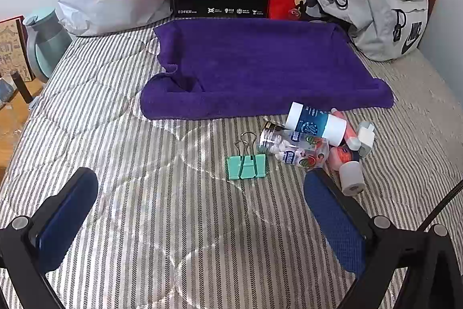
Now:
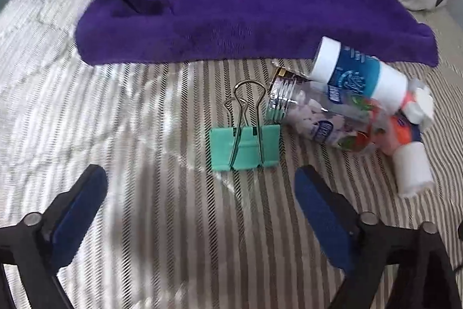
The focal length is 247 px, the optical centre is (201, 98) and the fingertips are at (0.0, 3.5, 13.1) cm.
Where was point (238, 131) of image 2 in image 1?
[243, 158]
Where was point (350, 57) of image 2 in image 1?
[308, 114]
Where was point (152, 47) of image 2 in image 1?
[191, 111]
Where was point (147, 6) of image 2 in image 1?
[184, 81]
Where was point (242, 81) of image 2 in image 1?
[244, 132]
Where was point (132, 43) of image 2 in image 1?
[178, 109]
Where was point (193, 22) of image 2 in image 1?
[216, 96]
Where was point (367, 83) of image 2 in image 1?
[318, 129]
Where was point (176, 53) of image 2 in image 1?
[205, 114]
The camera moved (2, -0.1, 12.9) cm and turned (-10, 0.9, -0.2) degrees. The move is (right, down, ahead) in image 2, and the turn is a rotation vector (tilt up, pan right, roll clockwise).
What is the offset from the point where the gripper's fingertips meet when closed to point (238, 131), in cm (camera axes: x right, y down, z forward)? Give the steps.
Same point in image 1: (243, 158)
Lens distortion: small
Corrected for the turn = (243, 158) rotated by (10, -0.9, 0.2) degrees = (238, 114)
Shift in y = 114 - 131 = -17 px
Pixels from centre = 114 - 98 = 16 px
Depth = (focal length * move down - pixels from centre * move ahead) / shift = (247 * (-0.1) - 16 * 12.9) / (-17) = (-24.7 - 206.4) / (-17) = -231.1 / (-17) = 13.6 cm
Right of the camera = (x - centre x) * depth / focal length = (238 - 201) * 13.6 / 247 = 2.0 cm
Down from the camera = (y - centre y) * depth / focal length = (131 - 98) * 13.6 / 247 = 1.8 cm
Offset = (right, down, depth) - fingertips = (2.0, 1.8, 13.6) - (0.0, 3.5, 13.1) = (2.0, -1.7, 0.5) cm
Is that point where the fingertips would close? maybe
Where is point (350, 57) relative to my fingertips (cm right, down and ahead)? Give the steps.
Same point in image 1: (308, 114)
Lens distortion: too large to triangulate
Depth by eye ≈ 14.6 cm
Right of the camera ≈ 10.3 cm
Down from the camera ≈ -2.9 cm
Offset = (right, down, depth) - fingertips = (10.3, -2.9, 14.6) - (0.0, 3.5, 13.1) = (10.3, -6.4, 1.5) cm
Is that point where the fingertips would close? no
